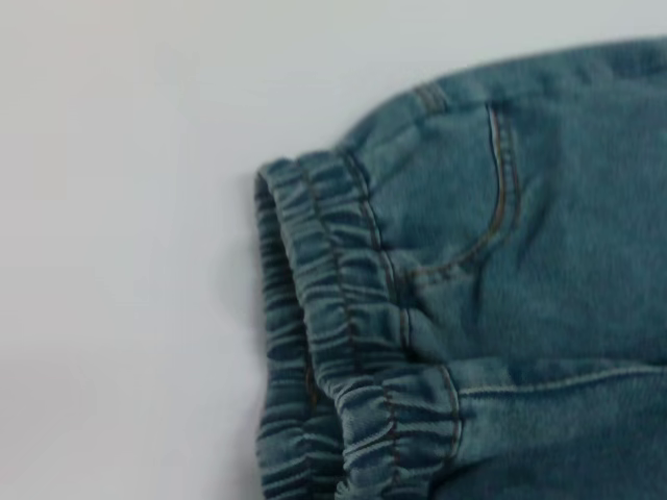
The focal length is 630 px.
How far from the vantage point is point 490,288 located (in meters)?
0.30

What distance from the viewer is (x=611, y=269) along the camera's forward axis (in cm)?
30.5

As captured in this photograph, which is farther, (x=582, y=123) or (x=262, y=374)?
(x=582, y=123)

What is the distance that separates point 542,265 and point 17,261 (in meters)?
0.24

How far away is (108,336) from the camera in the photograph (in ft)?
0.91

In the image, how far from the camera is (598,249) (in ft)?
1.01

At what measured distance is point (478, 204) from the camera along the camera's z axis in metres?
0.32

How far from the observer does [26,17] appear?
35.6 cm

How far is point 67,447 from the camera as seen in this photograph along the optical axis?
0.846 feet

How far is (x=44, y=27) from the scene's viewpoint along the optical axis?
1.159 ft

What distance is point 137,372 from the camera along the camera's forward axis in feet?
0.89

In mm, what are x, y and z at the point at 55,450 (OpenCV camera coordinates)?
(-109, 79, 257)

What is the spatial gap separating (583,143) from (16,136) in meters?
0.29

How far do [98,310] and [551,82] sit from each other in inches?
10.42

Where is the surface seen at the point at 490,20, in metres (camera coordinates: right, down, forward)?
(0.094, -0.134, 0.368)

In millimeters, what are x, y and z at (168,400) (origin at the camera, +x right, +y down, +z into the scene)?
(-66, 62, 267)

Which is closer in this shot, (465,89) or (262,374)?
(262,374)

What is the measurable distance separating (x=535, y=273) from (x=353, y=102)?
12.9cm

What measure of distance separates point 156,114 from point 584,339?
0.24m

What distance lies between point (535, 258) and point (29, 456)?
23.8cm
